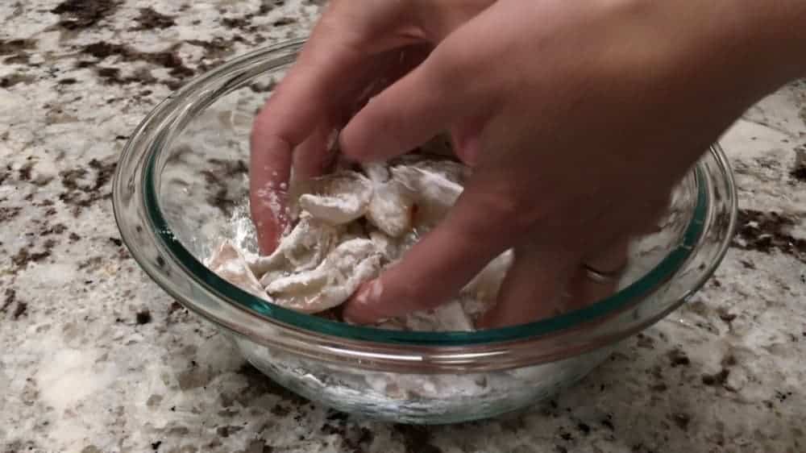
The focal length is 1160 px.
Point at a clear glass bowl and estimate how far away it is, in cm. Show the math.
Pixel: (355, 359)
Edges: (118, 209), (654, 321)
Span in the image = sqrt((654 - 118)^2 + (321 - 209)^2) = 548 px
Real span ≈ 22.2 cm
Depth = focal length * real span / span in the image = 1160 * 22.2 / 548 = 47.0 cm
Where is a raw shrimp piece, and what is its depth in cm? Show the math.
Pixel: (328, 278)
Edges: (277, 304), (379, 253)
Span in the image = sqrt((379 - 277)^2 + (304 - 253)^2) = 114 px
Real span ≈ 4.9 cm
Depth = focal length * real span / span in the image = 1160 * 4.9 / 114 = 49.9 cm
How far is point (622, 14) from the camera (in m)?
0.39
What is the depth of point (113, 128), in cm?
65.4
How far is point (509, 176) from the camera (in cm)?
42.1
